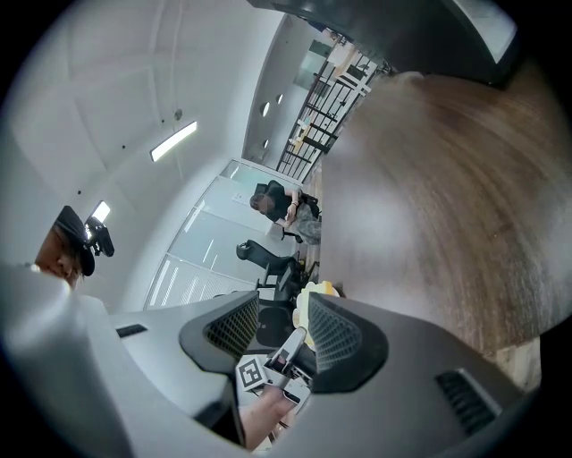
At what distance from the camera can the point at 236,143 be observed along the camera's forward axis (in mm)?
3415

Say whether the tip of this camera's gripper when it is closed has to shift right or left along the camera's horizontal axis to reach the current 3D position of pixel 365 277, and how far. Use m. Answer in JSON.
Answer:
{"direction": "right", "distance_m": 0.160}

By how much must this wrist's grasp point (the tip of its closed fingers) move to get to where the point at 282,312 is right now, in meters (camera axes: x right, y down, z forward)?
(-0.018, 0.642, 0.904)

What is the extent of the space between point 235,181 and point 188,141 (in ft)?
5.31

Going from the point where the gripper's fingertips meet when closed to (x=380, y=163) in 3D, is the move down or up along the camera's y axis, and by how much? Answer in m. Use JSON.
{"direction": "up", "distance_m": 0.216}

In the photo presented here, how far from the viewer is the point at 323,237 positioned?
443mm

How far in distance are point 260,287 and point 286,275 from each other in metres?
0.91

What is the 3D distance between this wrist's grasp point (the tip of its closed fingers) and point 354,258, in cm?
23.5

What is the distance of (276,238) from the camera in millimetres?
2947

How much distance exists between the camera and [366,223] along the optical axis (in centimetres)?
27.7

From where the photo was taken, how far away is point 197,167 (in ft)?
10.15

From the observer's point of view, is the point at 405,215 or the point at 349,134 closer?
the point at 405,215

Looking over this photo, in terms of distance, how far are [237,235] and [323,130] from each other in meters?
2.88

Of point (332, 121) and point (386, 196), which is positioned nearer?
point (386, 196)

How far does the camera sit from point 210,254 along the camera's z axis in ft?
7.53

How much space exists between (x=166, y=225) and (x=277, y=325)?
275.2 cm

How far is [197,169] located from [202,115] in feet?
4.96

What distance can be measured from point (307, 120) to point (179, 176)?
10.592 feet

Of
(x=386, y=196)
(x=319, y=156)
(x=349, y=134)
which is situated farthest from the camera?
(x=319, y=156)

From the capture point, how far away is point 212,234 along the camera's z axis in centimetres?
248.1

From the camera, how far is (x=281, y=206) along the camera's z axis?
150.5cm

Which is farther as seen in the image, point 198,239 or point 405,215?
point 198,239

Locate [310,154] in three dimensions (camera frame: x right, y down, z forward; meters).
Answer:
(0.733, -2.198, 3.681)

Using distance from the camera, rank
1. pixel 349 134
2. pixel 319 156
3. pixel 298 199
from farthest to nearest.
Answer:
pixel 319 156, pixel 298 199, pixel 349 134

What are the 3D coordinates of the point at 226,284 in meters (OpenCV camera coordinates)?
(-1.035, 0.987, 2.152)

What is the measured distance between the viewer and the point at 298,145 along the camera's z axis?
2514 mm

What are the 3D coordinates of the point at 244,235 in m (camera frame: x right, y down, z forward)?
(-0.852, 0.150, 2.709)
